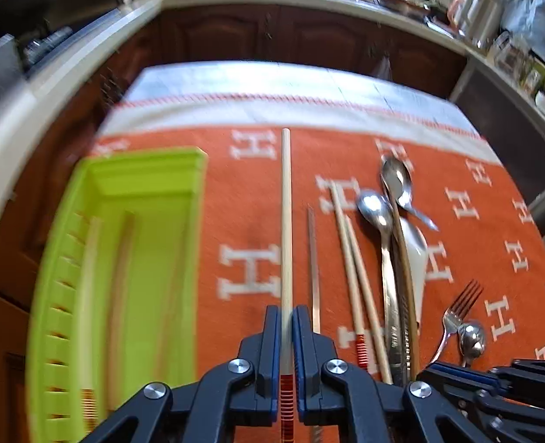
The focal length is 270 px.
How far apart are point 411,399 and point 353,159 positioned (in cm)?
27.1

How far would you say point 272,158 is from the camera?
0.913 ft

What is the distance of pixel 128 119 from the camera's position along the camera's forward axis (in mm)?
304

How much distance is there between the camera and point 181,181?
229 millimetres

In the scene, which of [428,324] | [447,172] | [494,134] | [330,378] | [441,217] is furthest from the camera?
[494,134]

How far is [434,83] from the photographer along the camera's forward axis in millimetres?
836

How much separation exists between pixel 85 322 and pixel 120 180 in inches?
5.02

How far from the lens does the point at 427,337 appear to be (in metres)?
0.185

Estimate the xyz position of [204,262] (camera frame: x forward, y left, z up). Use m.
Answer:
(0.205, 0.053, -0.032)

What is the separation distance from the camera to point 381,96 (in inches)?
16.33

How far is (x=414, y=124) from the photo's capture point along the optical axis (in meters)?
0.370

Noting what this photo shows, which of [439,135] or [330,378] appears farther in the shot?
[439,135]

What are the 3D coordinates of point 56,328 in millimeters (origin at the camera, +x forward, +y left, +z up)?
(135, 156, -71)

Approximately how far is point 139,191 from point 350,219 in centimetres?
20.0

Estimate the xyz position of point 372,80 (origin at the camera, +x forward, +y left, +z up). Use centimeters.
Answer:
(45.8, -19.4, 28.6)

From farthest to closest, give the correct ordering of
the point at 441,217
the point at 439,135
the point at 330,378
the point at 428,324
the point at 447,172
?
the point at 439,135 > the point at 447,172 > the point at 441,217 > the point at 428,324 > the point at 330,378

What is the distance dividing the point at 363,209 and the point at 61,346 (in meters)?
0.281

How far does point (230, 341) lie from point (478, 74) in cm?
112.9

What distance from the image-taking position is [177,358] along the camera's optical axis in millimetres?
161

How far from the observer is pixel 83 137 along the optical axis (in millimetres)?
340

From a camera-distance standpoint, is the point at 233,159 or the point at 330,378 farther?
the point at 233,159

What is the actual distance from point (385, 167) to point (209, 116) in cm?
21.7

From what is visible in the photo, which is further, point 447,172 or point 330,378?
point 447,172
